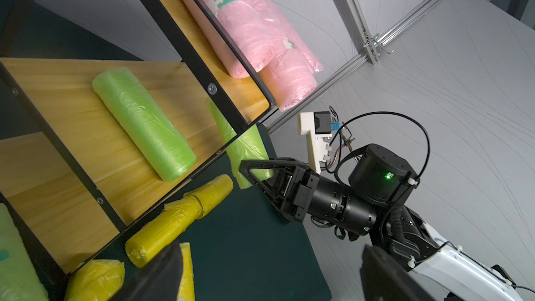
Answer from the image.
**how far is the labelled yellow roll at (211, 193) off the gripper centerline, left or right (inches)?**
Left 5.6 in

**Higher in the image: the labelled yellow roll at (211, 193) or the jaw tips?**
The labelled yellow roll at (211, 193)

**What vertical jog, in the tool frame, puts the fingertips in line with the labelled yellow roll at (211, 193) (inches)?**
Down 10.2 in

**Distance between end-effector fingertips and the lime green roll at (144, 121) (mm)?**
About 235 mm

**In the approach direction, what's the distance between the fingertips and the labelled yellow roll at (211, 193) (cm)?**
About 33.7 cm

